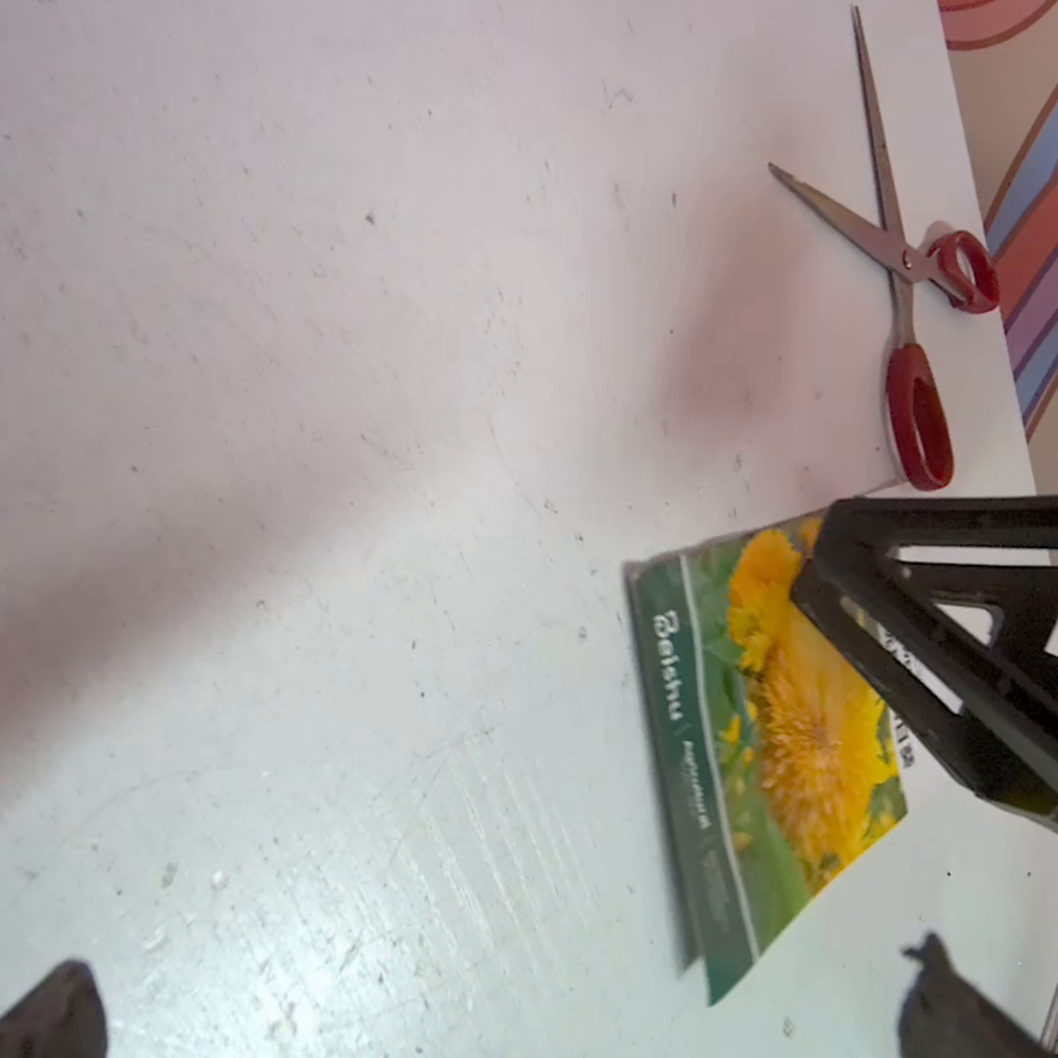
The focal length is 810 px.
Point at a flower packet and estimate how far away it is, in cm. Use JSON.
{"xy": [779, 777], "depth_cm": 25.2}
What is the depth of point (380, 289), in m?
0.168
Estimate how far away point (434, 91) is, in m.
0.179
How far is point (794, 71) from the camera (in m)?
0.283
